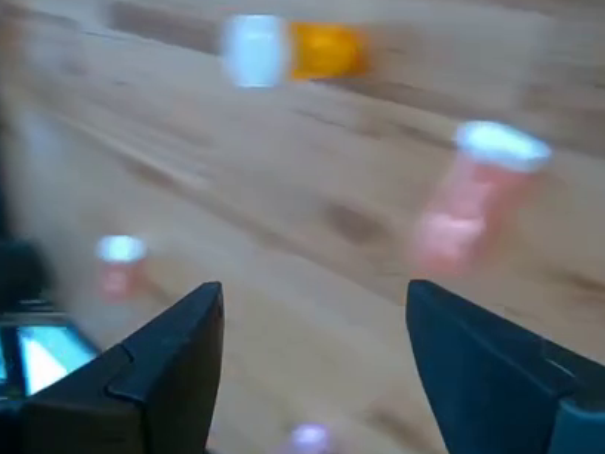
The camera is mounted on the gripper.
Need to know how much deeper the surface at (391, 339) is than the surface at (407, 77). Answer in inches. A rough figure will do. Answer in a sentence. From the viewpoint, the surface at (391, 339) is farther than the surface at (407, 77) by approximately 2 in.
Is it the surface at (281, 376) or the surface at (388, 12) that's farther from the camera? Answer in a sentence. Of the two, the surface at (281, 376) and the surface at (388, 12), the farther is the surface at (281, 376).
